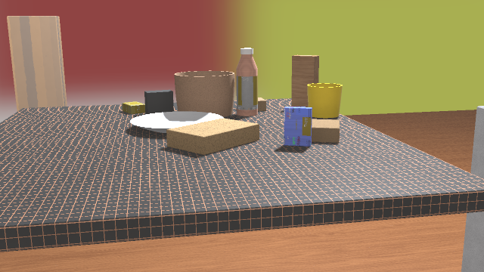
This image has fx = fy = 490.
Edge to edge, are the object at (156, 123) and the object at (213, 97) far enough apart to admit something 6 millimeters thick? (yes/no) yes
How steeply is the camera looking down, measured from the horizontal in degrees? 13
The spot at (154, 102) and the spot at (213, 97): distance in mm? 156
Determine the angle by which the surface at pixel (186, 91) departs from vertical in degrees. 3
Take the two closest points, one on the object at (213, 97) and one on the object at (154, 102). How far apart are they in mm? 7
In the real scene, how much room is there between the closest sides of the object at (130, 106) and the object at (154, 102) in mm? 12
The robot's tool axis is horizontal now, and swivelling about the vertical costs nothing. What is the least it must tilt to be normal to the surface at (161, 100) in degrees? 0
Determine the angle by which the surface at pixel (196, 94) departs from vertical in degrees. 3
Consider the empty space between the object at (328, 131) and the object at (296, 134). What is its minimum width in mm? 23
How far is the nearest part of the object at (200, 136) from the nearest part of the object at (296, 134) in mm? 55
